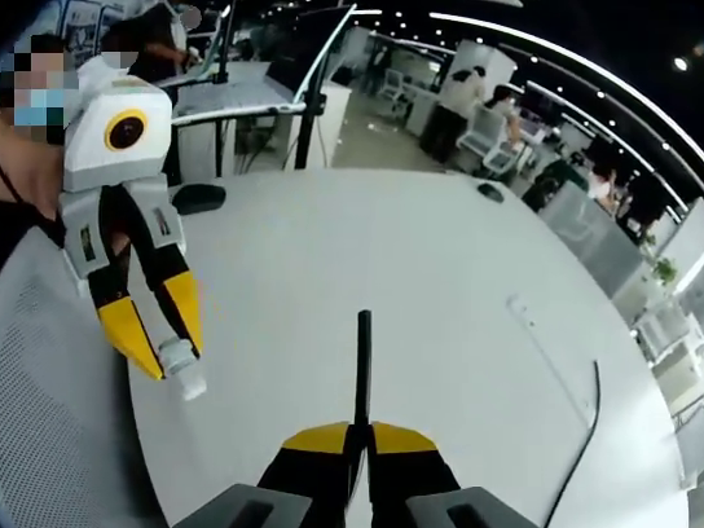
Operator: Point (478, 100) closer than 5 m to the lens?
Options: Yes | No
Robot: Yes
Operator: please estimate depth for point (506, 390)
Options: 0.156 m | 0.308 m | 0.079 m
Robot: 0.308 m
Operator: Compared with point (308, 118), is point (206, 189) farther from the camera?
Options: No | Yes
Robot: No
